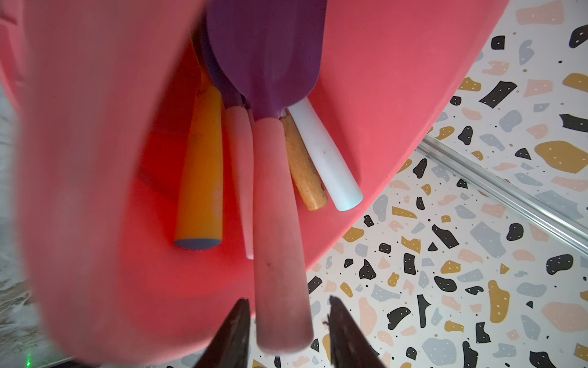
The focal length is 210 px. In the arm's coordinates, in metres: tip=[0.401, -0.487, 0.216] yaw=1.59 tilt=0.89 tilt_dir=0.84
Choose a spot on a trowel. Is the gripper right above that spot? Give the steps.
Trowel: at (276, 242)
Going straight down, the gripper lands at: (223, 220)
Offset right in the picture ≈ 0.011 m
Offset up in the picture ≈ 0.015 m, after correcting for the viewing angle (in raw pixels, the point is below the landing spot)
Picture right, in the arm's axes = (cos(yaw), sin(yaw)) = (cos(1.59), sin(1.59)) = (-0.019, 1.000)
Picture up, in the arm's axes = (-sin(yaw), cos(yaw)) = (-1.000, -0.019)
Move = offset right · picture right + offset up · picture up = 0.011 · (-0.019, 1.000) + 0.015 · (-1.000, -0.019) = (-0.015, 0.011) m
Goal = tip + move = (0.401, -0.487) + (-0.015, 0.011) = (0.386, -0.476) m
Distance to move = √((-0.015)² + 0.011²) = 0.019 m
Lined up (within 0.02 m)? 0.019 < 0.02, so yes
